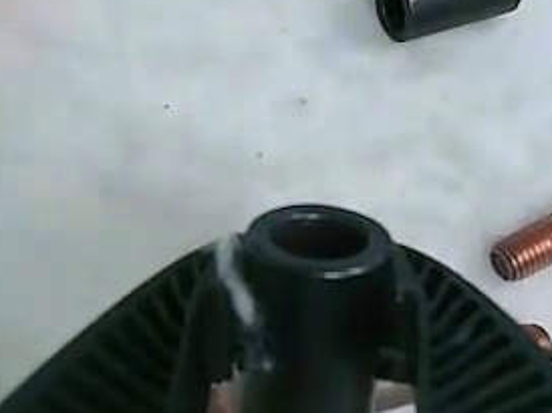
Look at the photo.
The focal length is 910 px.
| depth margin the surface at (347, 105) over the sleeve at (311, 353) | 9.5 centimetres |
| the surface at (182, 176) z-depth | 20.2 centimetres |
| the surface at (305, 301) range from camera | 11.8 centimetres |
